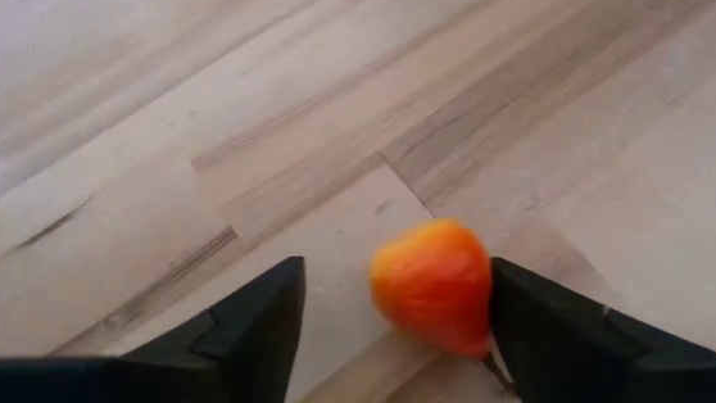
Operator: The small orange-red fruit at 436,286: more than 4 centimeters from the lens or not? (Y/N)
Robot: Y.
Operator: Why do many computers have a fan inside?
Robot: The fan moves air to carry heat away from parts like the processor.
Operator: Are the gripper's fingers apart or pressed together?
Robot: Apart
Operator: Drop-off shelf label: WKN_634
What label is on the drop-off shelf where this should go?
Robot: WKN_634
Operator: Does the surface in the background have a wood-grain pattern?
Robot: Yes, it has a pale wood-grain pattern.
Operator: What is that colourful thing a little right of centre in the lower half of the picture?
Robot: It looks like a small orange-red fruit or pepper with a thin dark stem.
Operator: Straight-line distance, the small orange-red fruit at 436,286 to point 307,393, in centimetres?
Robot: 4.7 centimeters.
